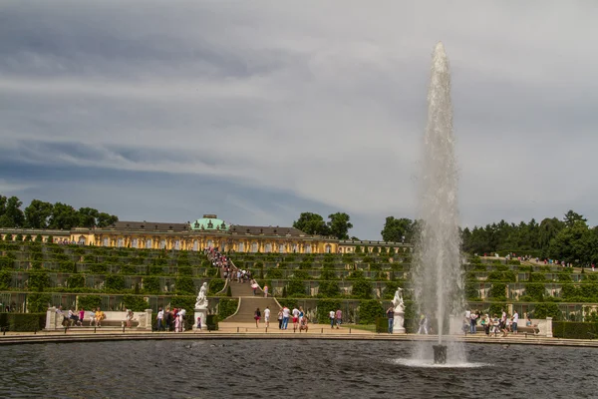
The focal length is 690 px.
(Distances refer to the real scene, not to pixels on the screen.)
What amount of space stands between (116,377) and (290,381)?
5.88 m

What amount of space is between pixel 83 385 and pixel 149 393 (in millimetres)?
2409

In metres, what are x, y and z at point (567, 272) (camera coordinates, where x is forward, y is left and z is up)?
(77.62, -30.38, -8.29)

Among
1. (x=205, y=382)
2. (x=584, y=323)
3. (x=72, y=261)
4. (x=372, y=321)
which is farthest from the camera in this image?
(x=72, y=261)

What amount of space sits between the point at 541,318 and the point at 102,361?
35.0 meters

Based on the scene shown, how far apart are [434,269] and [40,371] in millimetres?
16626

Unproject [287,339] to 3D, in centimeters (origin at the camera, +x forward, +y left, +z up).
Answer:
(3738, 62, -763)

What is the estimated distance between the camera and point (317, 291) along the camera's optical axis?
61.2 metres

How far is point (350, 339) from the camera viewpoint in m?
38.0

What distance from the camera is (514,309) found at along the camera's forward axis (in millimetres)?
51656

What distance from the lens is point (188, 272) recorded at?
227 feet

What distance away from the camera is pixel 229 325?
4516 cm

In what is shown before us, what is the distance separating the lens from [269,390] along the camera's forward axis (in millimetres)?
21609

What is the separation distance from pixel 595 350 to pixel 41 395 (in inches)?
1076

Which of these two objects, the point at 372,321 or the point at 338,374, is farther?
the point at 372,321

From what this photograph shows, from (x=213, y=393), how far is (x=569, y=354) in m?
19.6

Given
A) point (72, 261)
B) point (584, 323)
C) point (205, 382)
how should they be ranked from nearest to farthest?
point (205, 382)
point (584, 323)
point (72, 261)

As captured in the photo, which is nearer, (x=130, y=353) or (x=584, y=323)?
(x=130, y=353)

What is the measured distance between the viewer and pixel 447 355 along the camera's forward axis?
29469 millimetres

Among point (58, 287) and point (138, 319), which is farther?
point (58, 287)

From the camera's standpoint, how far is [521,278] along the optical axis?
70938mm

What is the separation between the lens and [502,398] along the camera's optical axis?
21.0 metres

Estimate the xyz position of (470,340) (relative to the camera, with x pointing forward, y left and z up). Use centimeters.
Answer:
(3831, -960, -787)
